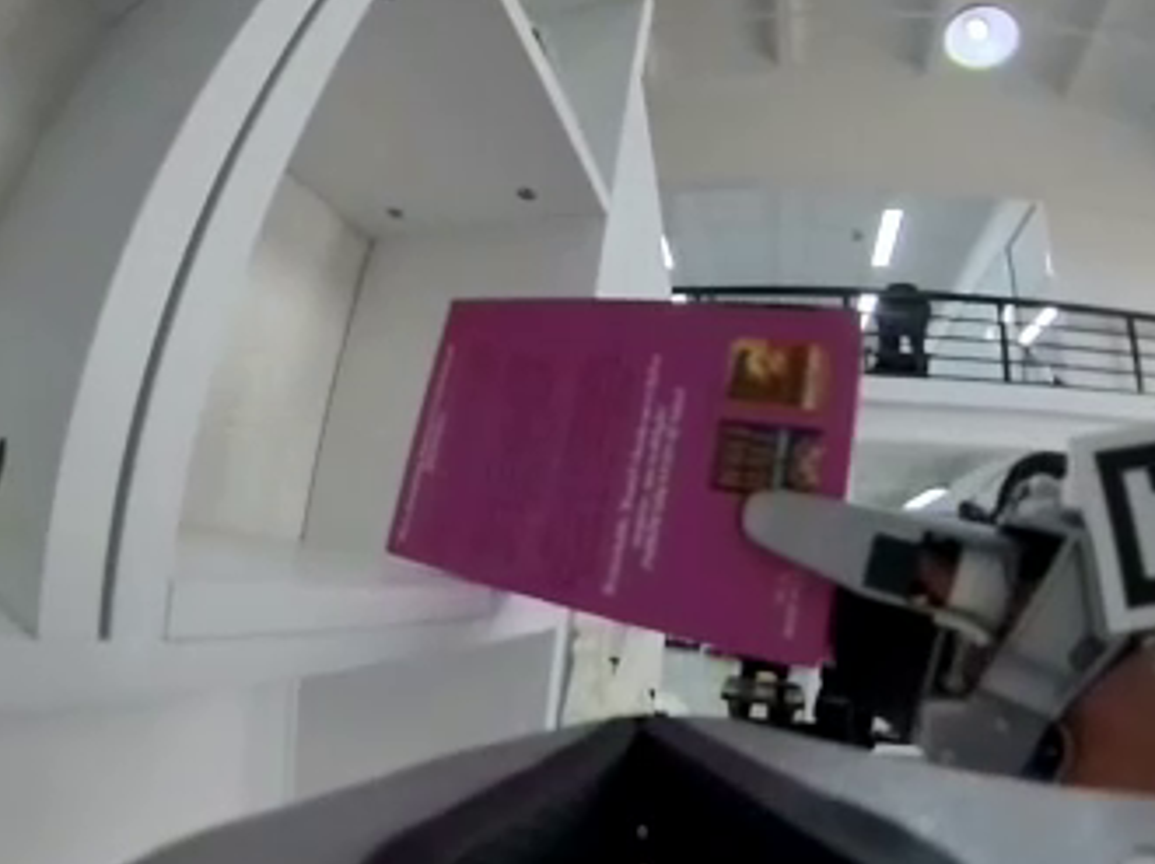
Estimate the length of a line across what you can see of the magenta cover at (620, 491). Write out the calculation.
Actual size ~ 14.2 cm
Edges: (606, 617), (642, 304)
Size in pixels = sqrt((642 - 606)**2 + (617 - 304)**2) = 315 px
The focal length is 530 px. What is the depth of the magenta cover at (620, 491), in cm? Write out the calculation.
Distance = focal length * actual size / size in pixels = 530 * 14.2 / 315 = 23.9 cm
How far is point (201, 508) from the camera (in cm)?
31.4
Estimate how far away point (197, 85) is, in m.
0.10
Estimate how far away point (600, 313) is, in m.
0.24
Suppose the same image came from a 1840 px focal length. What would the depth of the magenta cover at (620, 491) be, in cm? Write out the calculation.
Distance = focal length * actual size / size in pixels = 1840 * 14.2 / 315 = 82.9 cm
